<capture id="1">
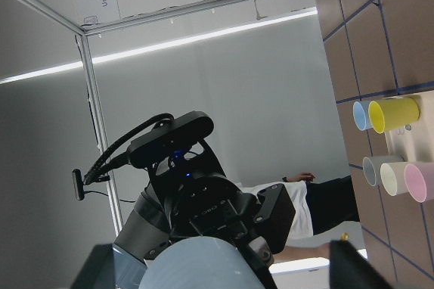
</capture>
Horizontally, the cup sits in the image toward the right.
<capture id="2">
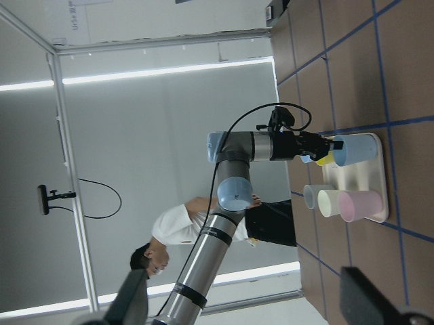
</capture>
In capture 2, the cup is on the right.
